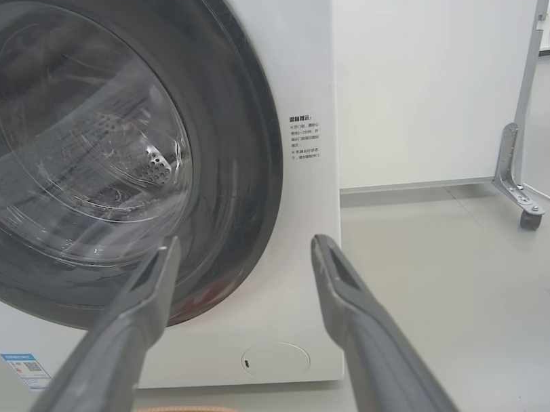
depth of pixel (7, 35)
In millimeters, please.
343 mm or so.

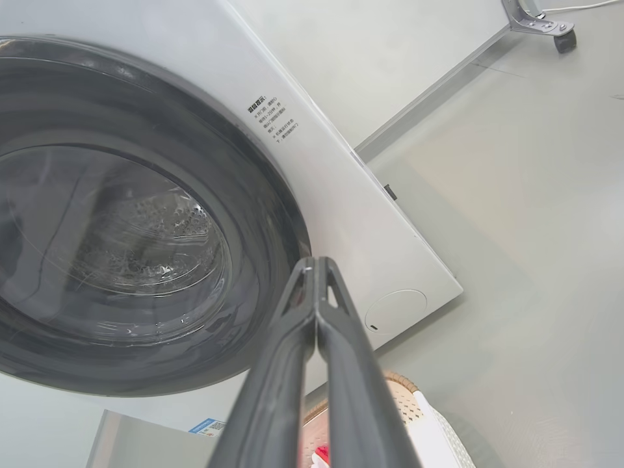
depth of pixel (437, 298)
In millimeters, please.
556 mm or so.

